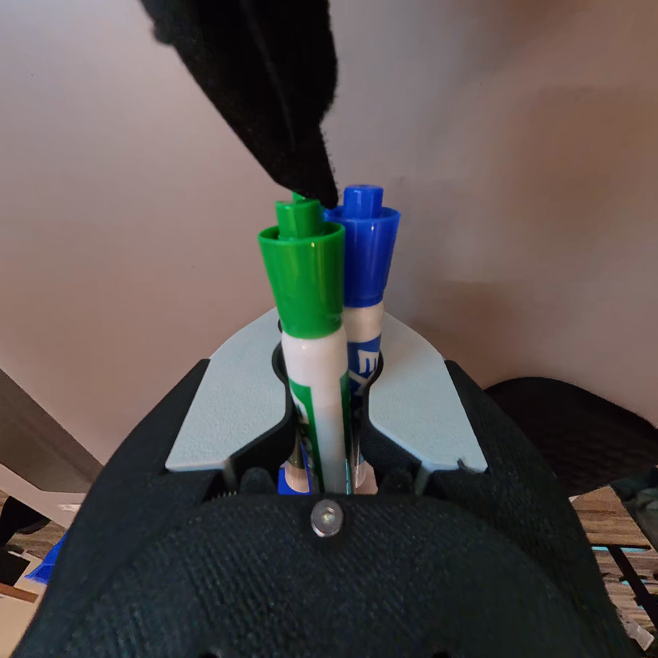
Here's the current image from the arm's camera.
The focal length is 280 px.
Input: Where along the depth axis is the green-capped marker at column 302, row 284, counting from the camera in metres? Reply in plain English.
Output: Roughly 0.056 metres from the viewpoint.
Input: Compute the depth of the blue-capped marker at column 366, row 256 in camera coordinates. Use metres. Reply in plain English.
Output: Depth: 0.066 metres.
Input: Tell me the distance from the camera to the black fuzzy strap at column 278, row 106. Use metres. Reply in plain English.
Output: I'd estimate 0.041 metres.
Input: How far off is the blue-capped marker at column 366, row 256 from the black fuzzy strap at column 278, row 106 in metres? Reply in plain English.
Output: Somewhere around 0.034 metres.
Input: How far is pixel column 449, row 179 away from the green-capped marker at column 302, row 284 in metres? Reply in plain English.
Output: It comes to 0.118 metres.
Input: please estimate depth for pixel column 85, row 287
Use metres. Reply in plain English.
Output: Pixel column 85, row 287 sits about 0.181 metres away.
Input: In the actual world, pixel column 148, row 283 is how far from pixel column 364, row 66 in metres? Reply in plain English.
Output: About 0.165 metres apart.
